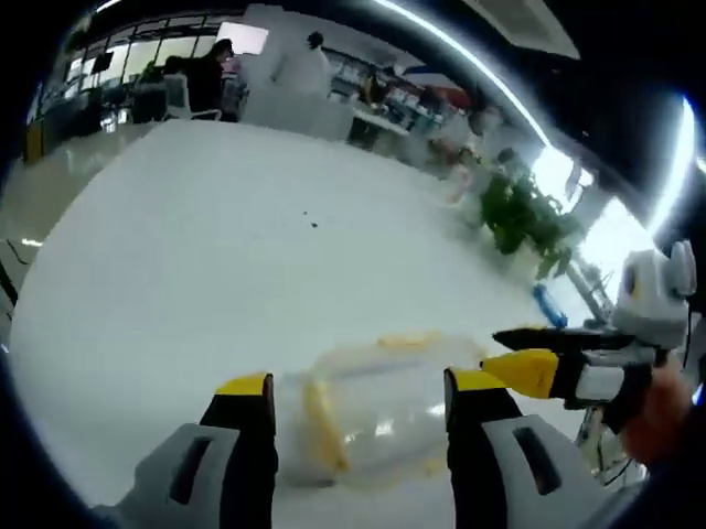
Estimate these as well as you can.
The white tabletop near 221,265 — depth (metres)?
Maybe 0.245 m.
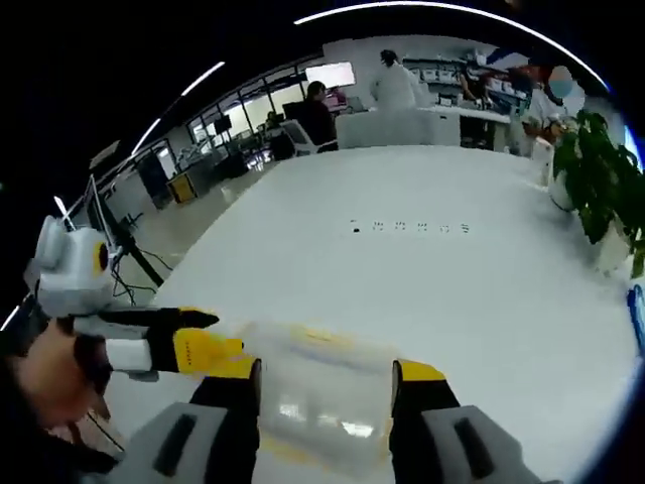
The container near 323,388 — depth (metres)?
Maybe 0.207 m.
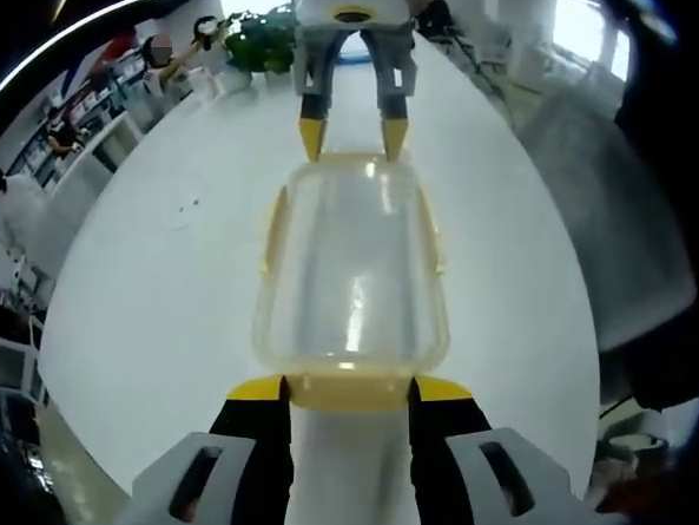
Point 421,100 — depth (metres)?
Maybe 0.459 m.
